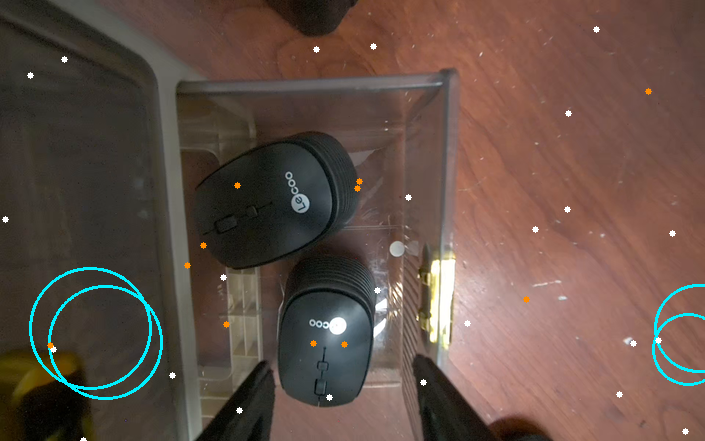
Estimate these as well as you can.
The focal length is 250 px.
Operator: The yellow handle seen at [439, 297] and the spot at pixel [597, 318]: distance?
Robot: 0.151 m
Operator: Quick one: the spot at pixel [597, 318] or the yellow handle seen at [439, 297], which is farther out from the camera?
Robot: the spot at pixel [597, 318]
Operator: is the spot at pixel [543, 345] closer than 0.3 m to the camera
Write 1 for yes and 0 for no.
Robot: 1
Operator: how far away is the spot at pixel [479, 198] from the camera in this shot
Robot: 0.171 m
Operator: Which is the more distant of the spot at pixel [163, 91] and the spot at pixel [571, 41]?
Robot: the spot at pixel [571, 41]
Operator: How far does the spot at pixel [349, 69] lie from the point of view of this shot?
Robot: 0.163 m
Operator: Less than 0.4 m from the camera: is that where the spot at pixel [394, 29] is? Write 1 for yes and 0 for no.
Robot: 1
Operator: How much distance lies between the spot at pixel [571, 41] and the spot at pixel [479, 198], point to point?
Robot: 0.103 m
